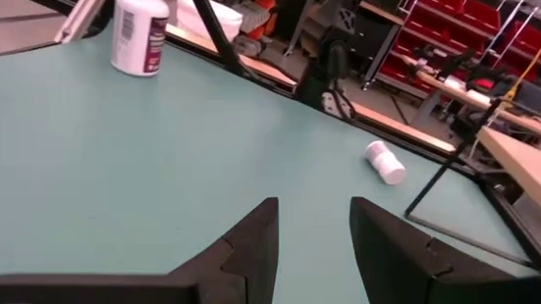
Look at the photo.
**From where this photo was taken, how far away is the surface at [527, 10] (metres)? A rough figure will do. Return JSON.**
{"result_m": 3.67}

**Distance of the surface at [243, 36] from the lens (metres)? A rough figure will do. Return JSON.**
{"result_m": 2.89}

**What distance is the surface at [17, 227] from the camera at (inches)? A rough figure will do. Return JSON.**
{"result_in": 9}

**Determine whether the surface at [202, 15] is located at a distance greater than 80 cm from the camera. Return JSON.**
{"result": false}

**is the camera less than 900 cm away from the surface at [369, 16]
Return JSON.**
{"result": true}

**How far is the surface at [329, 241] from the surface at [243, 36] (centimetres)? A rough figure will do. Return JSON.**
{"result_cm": 282}

